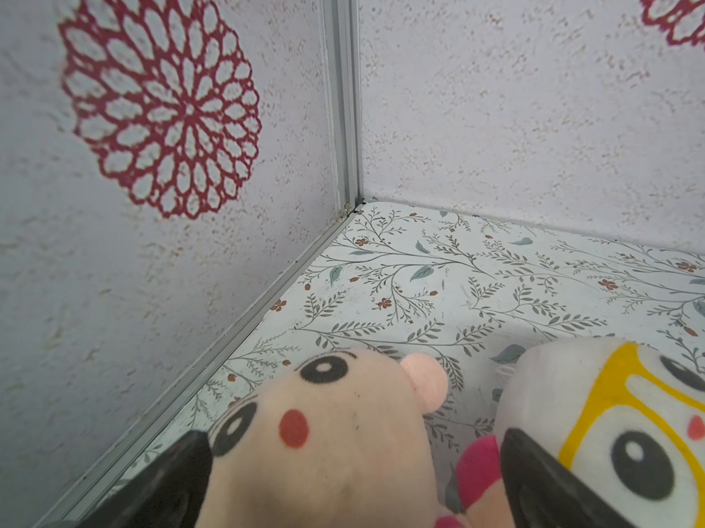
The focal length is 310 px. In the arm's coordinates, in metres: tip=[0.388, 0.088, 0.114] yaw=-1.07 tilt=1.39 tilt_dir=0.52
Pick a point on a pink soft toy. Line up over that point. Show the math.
Pink soft toy: pixel (324, 485)
Going straight down, the gripper lands at: (366, 472)
Error right in the image ≈ -0.014 m
Error up in the image ≈ -0.003 m
Image right, in the arm's axes = (cos(yaw), sin(yaw)) = (cos(-1.07), sin(-1.07)) = (0.480, -0.877)
Image up, in the arm's axes = (-sin(yaw), cos(yaw)) = (0.877, 0.480)
Move = error right · image right + error up · image up = -0.014 · (0.480, -0.877) + (-0.003) · (0.877, 0.480) = (-0.009, 0.011) m
Goal = tip + move = (0.388, 0.088) + (-0.009, 0.011) = (0.379, 0.099) m
Length of the move = √((-0.009)² + 0.011²) = 0.014 m
Lined up before the move (within 0.02 m)? 0.014 < 0.02, so yes
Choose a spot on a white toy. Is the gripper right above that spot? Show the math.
White toy: pixel (633, 451)
Going straight down, the gripper lands at: (366, 472)
Error right in the image ≈ 0.099 m
Error up in the image ≈ 0.008 m
Image right, in the arm's axes = (cos(yaw), sin(yaw)) = (cos(-1.07), sin(-1.07)) = (0.480, -0.877)
Image up, in the arm's axes = (-sin(yaw), cos(yaw)) = (0.877, 0.480)
Move = error right · image right + error up · image up = 0.099 · (0.480, -0.877) + 0.008 · (0.877, 0.480) = (0.055, -0.083) m
Goal = tip + move = (0.388, 0.088) + (0.055, -0.083) = (0.443, 0.005) m
Length of the move = √(0.055² + (-0.083)²) = 0.100 m
Lined up (within 0.02 m)? 0.100 ≥ 0.02, so no
